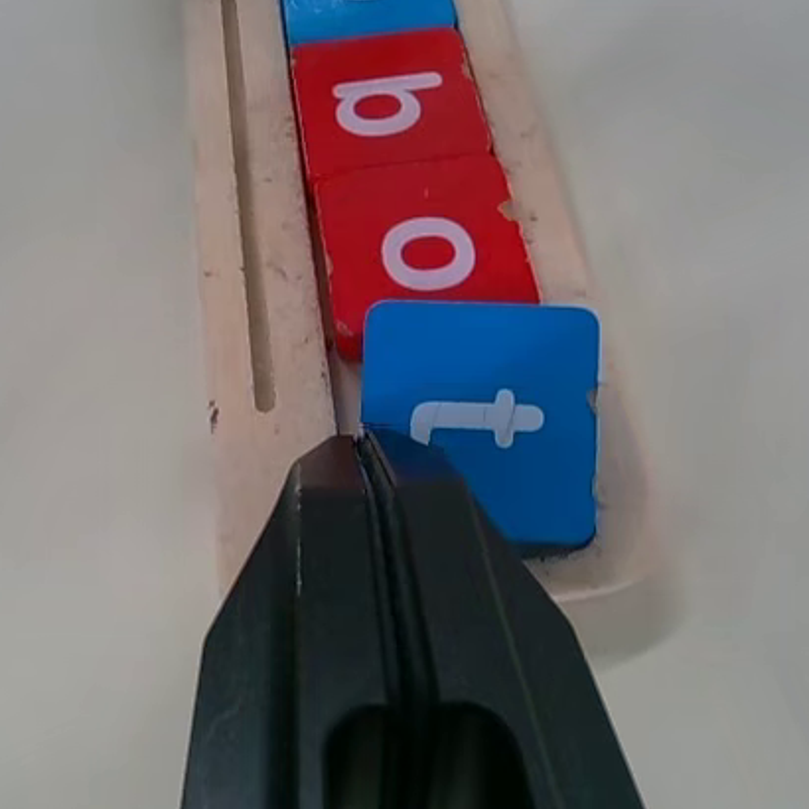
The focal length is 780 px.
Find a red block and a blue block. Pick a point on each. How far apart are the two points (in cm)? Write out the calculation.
Red block: pixel (409, 231), depth: about 11.8 cm
Blue block: pixel (488, 383), depth: about 10.0 cm
Gap in the image plane: about 2.5 cm
Depth gap = 11.8 - 10.0 = 1.8 cm
Total distance = sqrt(gap in the image plane^2 + depth gap^2) = sqrt(2.5^2 + 1.8^2) = 3.1 cm
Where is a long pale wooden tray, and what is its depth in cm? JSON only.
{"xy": [283, 393], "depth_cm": 11.7}
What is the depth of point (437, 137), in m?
0.126
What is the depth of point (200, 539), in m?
0.122
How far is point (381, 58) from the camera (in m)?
0.135
